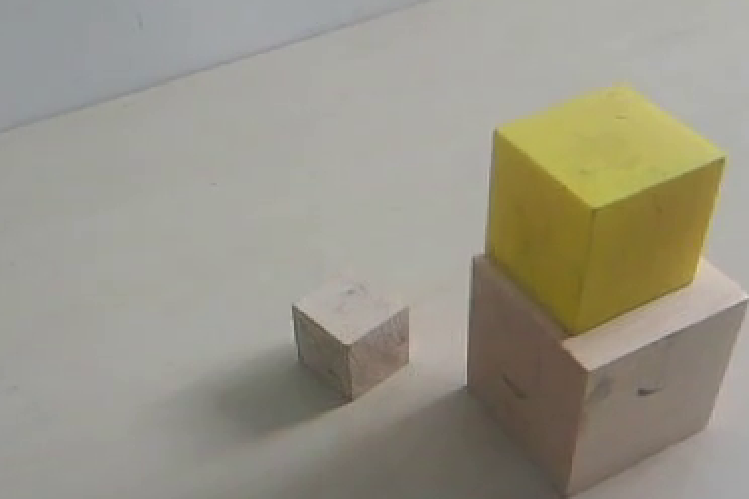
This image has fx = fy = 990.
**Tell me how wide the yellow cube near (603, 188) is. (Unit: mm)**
95 millimetres, roughly.

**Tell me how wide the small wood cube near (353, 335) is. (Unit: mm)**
53 millimetres, roughly.

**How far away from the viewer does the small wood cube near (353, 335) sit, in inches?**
Looks like 17.5 inches.

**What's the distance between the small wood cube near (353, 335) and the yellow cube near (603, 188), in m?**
Close to 0.142 metres.

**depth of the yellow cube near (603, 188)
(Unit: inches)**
Somewhere near 13.6 inches.

